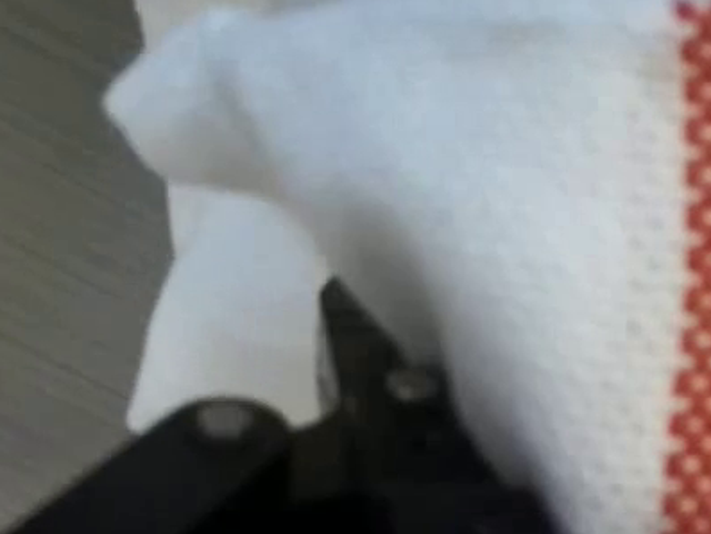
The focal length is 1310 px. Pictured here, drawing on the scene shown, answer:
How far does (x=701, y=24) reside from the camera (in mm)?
103

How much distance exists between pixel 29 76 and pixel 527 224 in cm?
18.8

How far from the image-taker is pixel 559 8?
107 mm

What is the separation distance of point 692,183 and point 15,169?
0.668ft

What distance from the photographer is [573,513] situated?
108 mm

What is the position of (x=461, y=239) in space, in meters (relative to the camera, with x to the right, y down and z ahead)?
(0.009, -0.002, 0.114)

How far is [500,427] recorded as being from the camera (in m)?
0.117

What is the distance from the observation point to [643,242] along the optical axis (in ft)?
0.351

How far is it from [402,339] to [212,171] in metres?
0.029

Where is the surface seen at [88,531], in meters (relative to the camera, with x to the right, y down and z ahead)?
(-0.021, 0.021, 0.105)

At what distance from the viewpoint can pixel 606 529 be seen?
0.111 metres

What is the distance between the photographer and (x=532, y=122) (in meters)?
0.109

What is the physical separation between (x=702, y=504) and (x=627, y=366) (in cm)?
1.2

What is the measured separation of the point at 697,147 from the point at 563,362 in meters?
0.020

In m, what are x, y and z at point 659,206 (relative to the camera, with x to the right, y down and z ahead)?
(0.024, -0.005, 0.106)

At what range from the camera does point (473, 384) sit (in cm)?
11.8

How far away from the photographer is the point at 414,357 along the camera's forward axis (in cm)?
13.6
